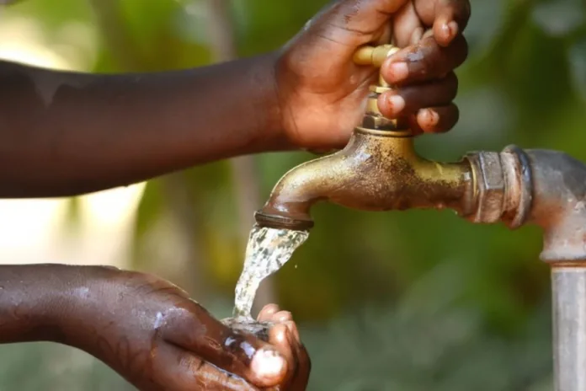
**How long is the hexagonal nut on pipe at 488,185, measured along its longest visible side? Round it.**
The maximum extent of the hexagonal nut on pipe at 488,185 is roughly 3cm.

